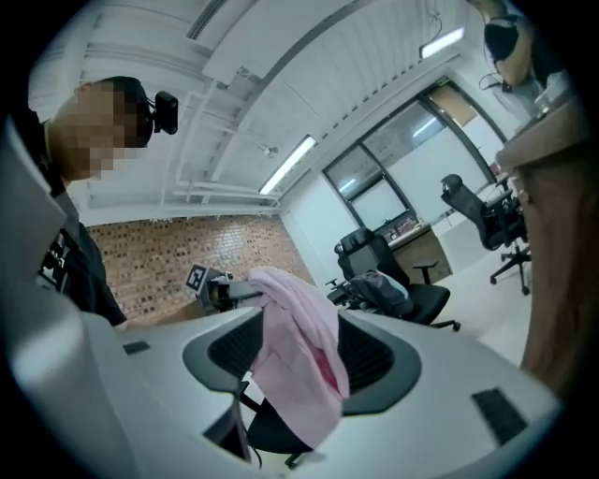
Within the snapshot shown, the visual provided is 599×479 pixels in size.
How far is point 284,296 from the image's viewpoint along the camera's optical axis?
204mm

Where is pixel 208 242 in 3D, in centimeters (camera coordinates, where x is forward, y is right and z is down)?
(182.0, -130.2, 6.7)

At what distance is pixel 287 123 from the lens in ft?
5.632

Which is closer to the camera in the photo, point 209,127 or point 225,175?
point 209,127

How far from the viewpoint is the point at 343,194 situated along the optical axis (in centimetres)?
268.5

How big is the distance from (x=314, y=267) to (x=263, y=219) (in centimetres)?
149.2

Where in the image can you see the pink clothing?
(299, 355)

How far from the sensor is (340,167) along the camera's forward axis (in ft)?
8.709

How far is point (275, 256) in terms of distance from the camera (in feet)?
8.584

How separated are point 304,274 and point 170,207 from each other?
2598mm

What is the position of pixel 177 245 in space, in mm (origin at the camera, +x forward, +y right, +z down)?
(1479, -1562, 96)

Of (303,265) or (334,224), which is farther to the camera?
(303,265)

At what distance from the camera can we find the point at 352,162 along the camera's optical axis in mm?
2503

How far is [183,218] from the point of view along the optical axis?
1.702m

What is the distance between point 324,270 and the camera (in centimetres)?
282.4

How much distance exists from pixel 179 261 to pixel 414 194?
3.676 meters

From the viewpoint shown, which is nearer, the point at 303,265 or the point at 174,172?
the point at 174,172

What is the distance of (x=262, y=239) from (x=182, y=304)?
1.698m
